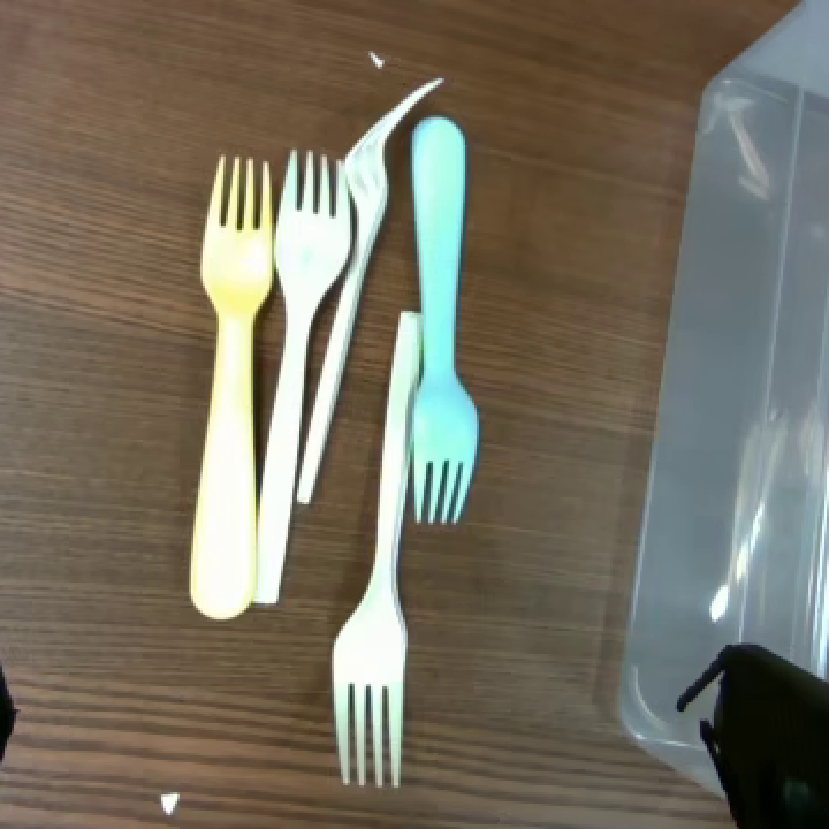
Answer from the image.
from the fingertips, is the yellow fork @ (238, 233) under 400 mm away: yes
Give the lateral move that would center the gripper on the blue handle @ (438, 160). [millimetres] 29 mm right
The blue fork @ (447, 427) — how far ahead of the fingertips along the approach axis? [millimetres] 173 mm
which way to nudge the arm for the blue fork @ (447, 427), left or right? right
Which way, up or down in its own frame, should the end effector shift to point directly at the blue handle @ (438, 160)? up
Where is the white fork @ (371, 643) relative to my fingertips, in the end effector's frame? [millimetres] 3 mm right, then 116 mm down, then 130 mm forward
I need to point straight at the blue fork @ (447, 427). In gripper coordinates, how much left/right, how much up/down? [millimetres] 31 mm right, then 52 mm down
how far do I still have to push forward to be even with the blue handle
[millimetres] 235 mm
